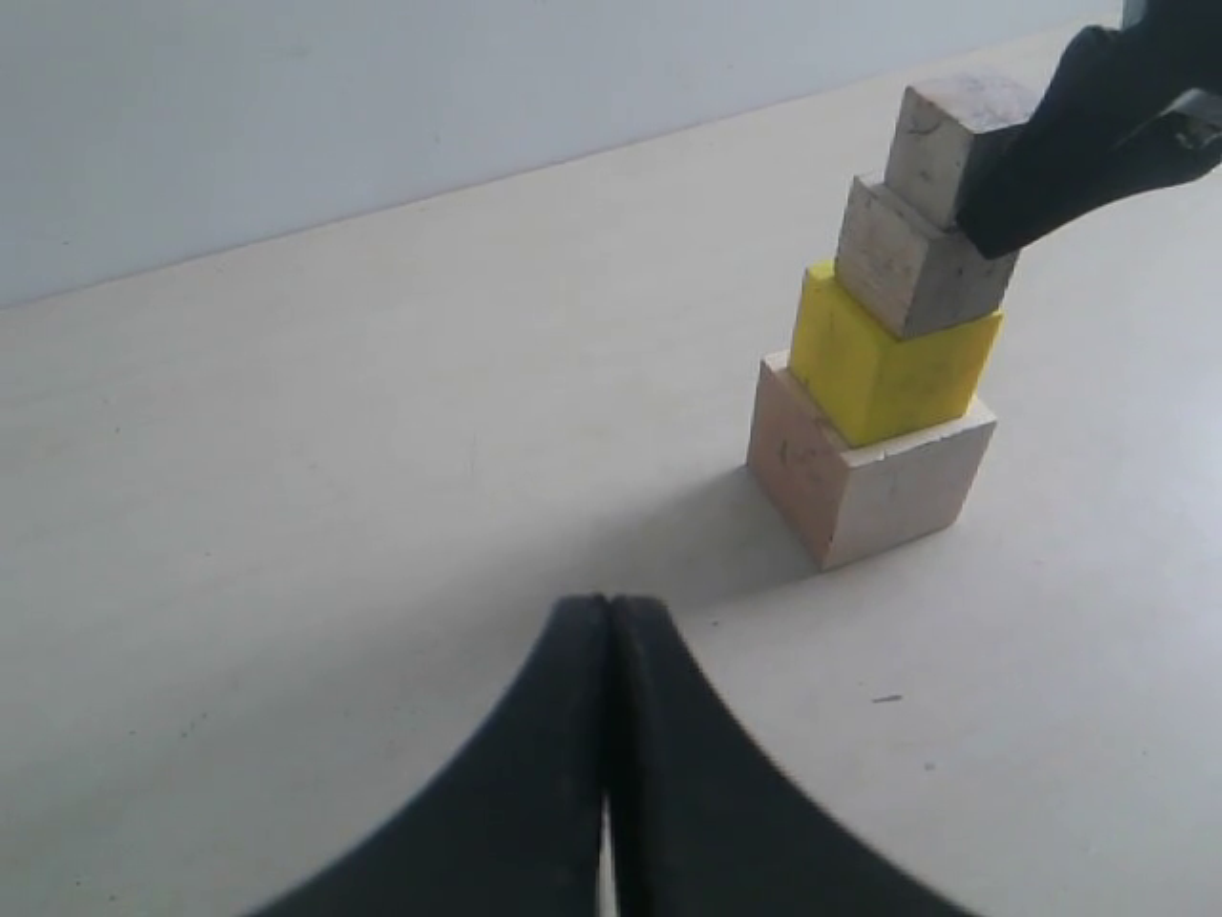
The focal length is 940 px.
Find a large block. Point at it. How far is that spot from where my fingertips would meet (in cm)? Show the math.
Where the fingertips would meet: at (620, 666), depth ≈ 12.0 cm
Large block: at (871, 476), depth ≈ 42.3 cm
Forward = object depth - fingertip depth = 42.3 - 12.0 = 30.3 cm
Right of the fingertips ≈ 11.7 cm
Down from the fingertips ≈ -0.5 cm
Distance = √(forward² + right² + down²) = √(30.3² + 11.7² + (-0.5)²) = 32.5 cm
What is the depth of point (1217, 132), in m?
0.29
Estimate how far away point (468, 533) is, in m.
0.49
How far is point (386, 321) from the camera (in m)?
0.61
